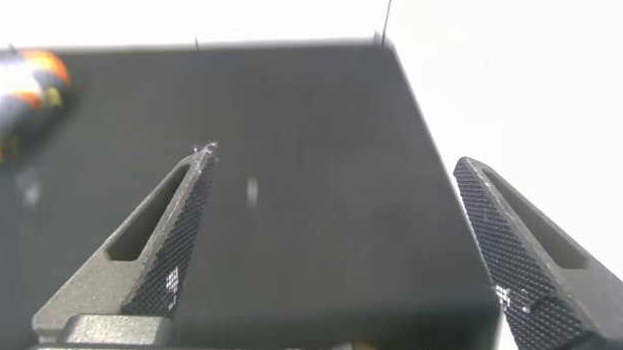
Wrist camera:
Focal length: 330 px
<question>Camera distance of the surface at (x=303, y=320)?</question>
<answer>Approximately 35.8 cm.</answer>
<question>From where this photo was taken, how far away is the surface at (x=30, y=259)?</question>
<answer>39.8 cm from the camera.</answer>
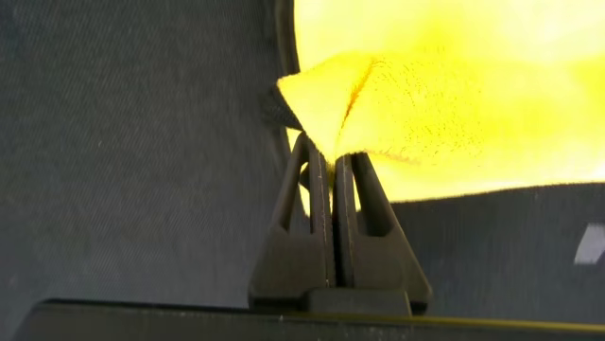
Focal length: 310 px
<question>Camera distance of the surface at (x=582, y=69)?</question>
<answer>Approximately 16.1 cm.</answer>
<question>From where this photo was taken, how far away is the surface at (x=184, y=62)?</question>
<answer>16.3 cm from the camera.</answer>
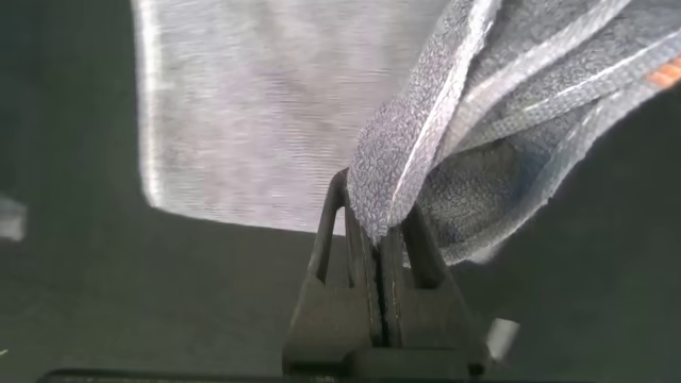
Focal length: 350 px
<question>Camera distance of the surface at (x=649, y=344)?</question>
<answer>Approximately 23.6 cm.</answer>
<question>From where this photo was taken, how far away is the surface at (x=518, y=246)?</question>
<answer>21.4 cm from the camera.</answer>
